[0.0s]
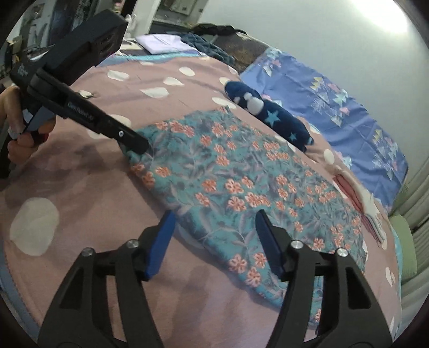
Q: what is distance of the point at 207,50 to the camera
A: 95.9 cm
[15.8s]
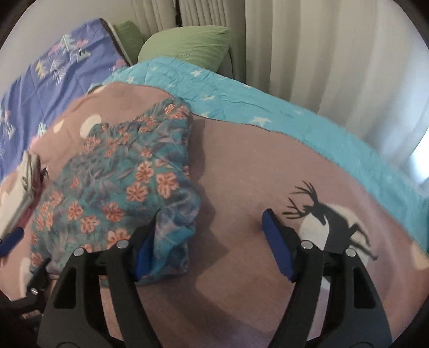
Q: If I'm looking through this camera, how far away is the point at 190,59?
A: 43.3 cm
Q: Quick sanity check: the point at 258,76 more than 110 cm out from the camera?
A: No
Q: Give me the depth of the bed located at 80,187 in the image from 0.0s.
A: 13.0 cm
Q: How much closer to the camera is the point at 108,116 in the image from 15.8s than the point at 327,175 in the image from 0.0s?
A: 7.7 cm
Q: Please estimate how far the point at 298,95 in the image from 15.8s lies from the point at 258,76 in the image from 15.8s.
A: 18.8 cm
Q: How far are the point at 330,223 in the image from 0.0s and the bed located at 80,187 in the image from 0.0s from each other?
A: 36.8 cm
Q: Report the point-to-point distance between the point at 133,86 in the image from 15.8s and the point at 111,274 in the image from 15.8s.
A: 43.9 cm
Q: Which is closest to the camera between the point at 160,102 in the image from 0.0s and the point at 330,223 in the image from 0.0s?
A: The point at 330,223 in the image from 0.0s
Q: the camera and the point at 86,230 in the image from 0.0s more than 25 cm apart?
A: No
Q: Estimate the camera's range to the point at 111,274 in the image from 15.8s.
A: 4.8 cm
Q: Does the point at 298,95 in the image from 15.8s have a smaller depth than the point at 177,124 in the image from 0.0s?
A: No
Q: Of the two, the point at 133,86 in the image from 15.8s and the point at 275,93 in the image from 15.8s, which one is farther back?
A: The point at 275,93 in the image from 15.8s
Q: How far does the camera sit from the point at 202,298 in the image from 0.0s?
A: 10.9 cm
